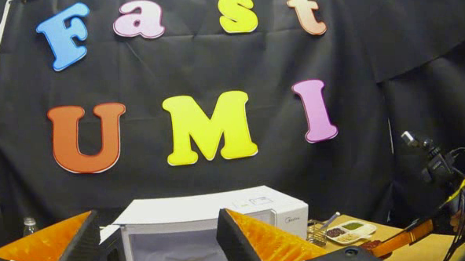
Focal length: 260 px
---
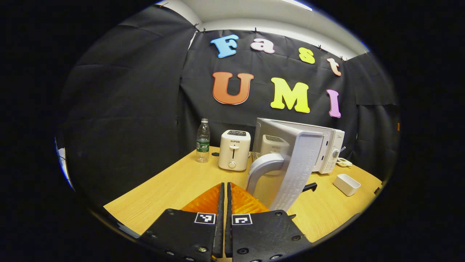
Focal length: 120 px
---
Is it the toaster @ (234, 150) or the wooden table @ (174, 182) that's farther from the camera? The toaster.
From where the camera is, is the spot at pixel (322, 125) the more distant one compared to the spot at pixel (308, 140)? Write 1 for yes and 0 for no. 1
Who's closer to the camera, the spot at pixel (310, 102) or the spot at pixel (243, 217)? The spot at pixel (243, 217).
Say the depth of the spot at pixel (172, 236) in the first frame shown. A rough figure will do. Roughly 49 cm.
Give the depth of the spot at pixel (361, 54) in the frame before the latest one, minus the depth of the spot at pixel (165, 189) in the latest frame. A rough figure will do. 83 cm.
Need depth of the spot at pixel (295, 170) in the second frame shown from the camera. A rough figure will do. Roughly 12 cm.
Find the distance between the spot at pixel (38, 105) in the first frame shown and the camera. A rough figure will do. Roughly 74 cm.
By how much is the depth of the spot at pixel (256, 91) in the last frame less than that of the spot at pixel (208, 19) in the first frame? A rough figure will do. 21 cm.
